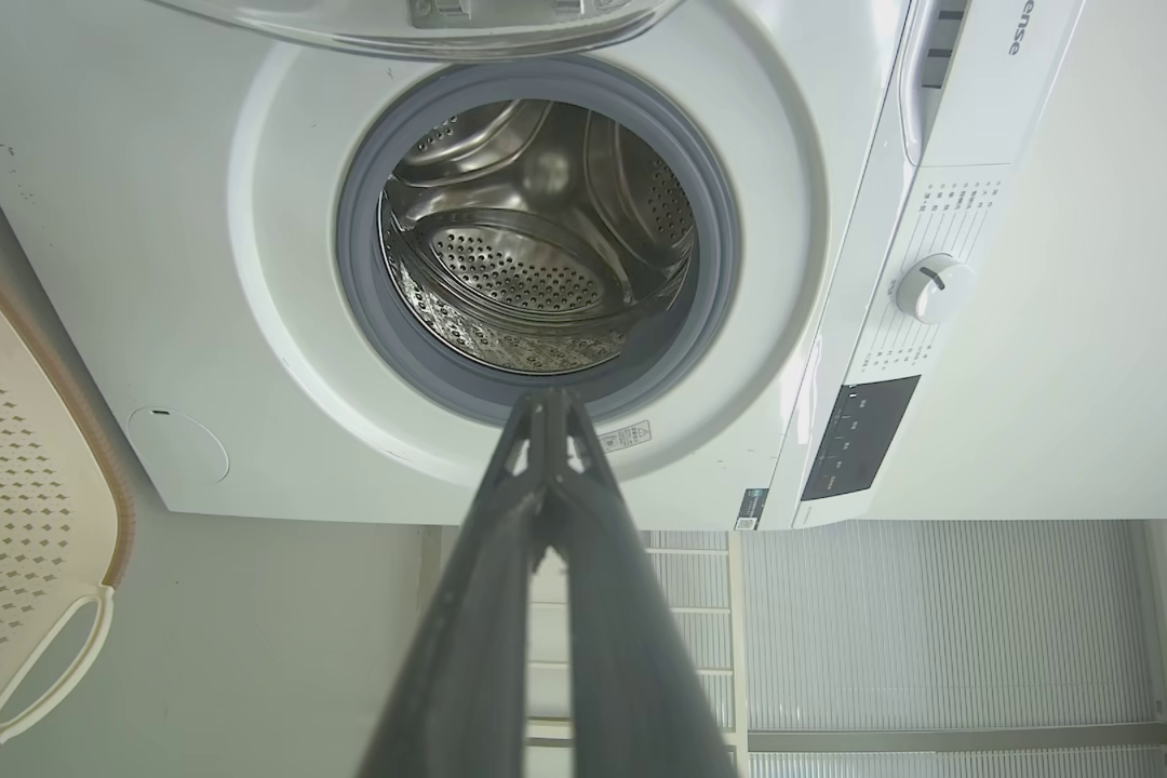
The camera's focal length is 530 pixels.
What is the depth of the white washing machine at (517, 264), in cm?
46.9
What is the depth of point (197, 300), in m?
0.472
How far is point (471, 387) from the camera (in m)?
0.554
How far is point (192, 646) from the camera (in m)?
0.716
